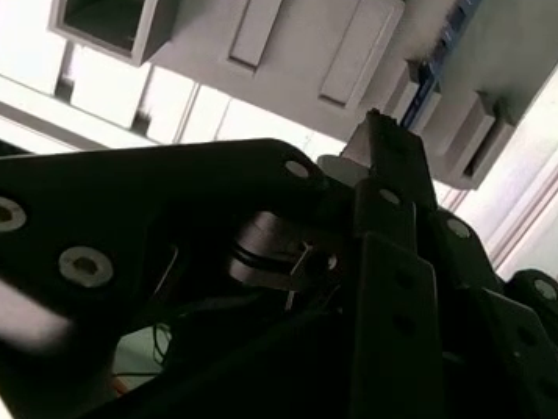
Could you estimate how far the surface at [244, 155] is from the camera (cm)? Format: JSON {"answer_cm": 11.1}
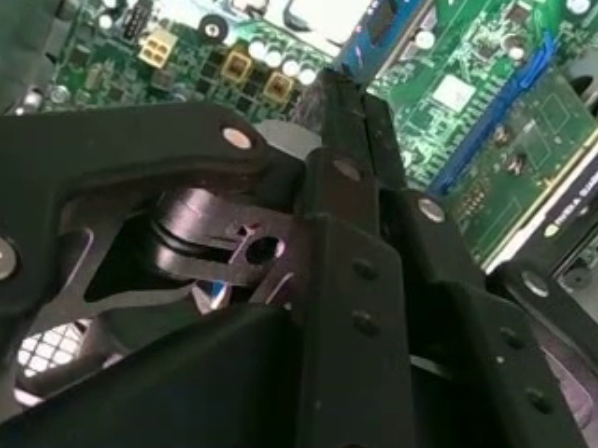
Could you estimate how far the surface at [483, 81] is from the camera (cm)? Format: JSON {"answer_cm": 28.5}
